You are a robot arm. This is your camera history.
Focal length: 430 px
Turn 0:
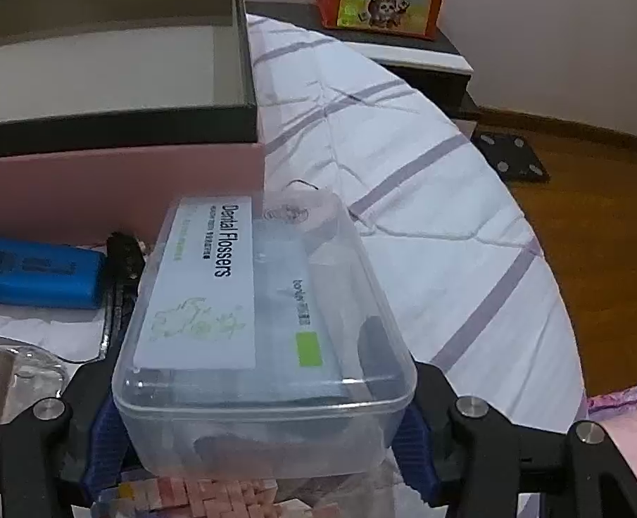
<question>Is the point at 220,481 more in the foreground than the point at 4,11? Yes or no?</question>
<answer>yes</answer>
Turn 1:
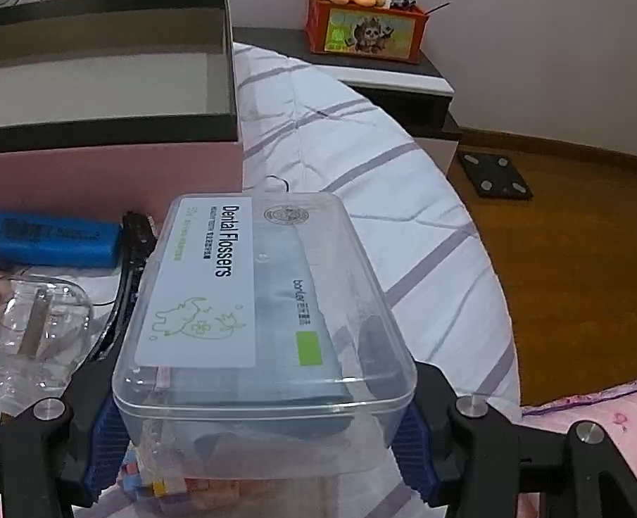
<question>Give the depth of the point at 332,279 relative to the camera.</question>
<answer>10.4cm</answer>
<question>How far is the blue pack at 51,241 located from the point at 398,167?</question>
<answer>19.8cm</answer>
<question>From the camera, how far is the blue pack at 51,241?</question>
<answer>17.2cm</answer>
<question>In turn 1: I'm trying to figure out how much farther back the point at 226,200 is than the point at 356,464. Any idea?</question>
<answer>3.9cm</answer>
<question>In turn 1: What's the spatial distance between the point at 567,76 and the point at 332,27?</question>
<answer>110.0cm</answer>
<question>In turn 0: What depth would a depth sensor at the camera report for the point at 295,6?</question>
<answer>112.0cm</answer>
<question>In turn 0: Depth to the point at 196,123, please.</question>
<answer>12.4cm</answer>
